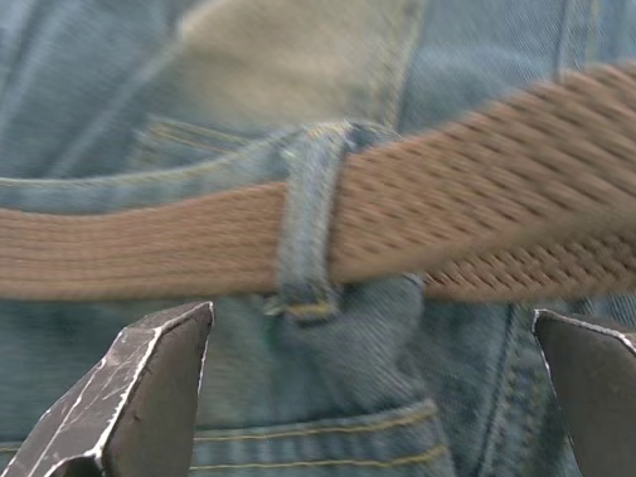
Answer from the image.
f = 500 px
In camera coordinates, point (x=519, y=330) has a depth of 115 mm.
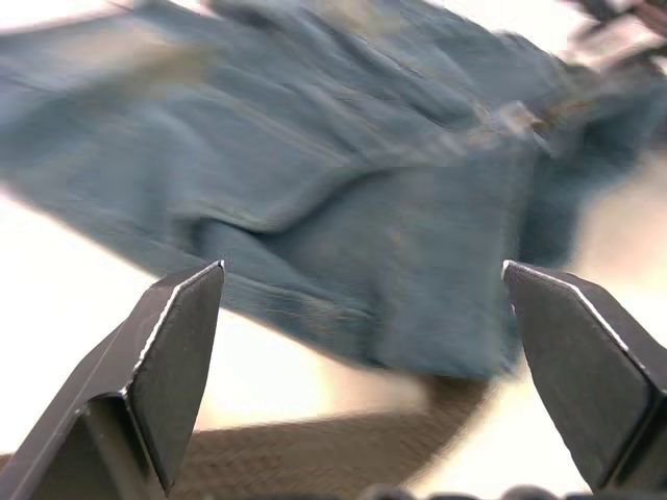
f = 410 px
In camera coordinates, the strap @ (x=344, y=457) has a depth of 138 mm.
